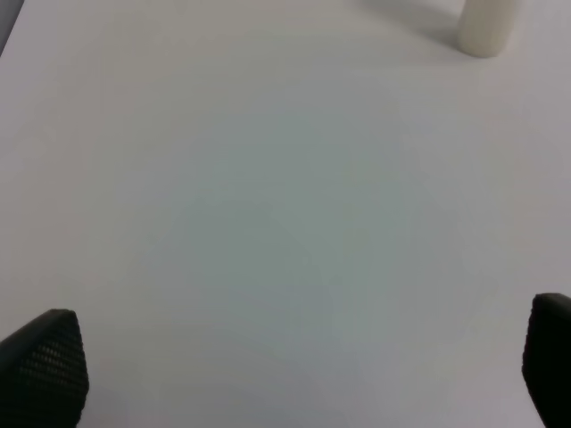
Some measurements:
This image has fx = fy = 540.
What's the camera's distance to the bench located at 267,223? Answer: 0.415 m.
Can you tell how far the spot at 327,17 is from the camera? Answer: 0.547 m.
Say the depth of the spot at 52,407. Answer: 0.105 m.
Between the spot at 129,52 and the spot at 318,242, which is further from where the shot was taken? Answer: The spot at 129,52.
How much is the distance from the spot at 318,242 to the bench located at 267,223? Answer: 0.042 m.
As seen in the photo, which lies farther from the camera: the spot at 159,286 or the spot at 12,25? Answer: The spot at 12,25.
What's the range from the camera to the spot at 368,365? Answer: 0.359 m.
